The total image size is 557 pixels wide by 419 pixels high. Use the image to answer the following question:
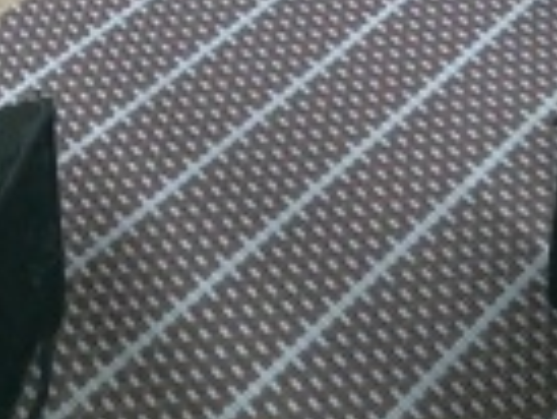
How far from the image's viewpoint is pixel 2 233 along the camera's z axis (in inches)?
2.94

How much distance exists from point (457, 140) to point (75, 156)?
5.0 centimetres

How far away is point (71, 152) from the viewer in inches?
4.54

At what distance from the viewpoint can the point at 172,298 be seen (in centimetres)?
10.8

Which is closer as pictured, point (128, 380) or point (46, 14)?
point (128, 380)

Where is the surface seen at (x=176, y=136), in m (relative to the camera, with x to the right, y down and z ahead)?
(-0.014, -0.010, 0.117)

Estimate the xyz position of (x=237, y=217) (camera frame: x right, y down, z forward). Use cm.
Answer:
(-0.5, 0.1, 11.2)

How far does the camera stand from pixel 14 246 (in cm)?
7.8

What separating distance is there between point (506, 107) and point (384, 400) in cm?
4.3

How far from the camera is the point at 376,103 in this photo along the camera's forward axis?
120 mm

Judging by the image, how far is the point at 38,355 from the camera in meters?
0.104

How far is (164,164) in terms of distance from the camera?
11.5 centimetres

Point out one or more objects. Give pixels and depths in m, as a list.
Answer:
- striped placemat (347, 87): 0.121 m

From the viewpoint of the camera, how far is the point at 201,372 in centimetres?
10.4

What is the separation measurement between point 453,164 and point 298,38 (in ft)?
0.092

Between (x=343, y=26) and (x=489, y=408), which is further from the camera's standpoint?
(x=343, y=26)

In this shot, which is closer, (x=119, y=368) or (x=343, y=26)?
(x=119, y=368)
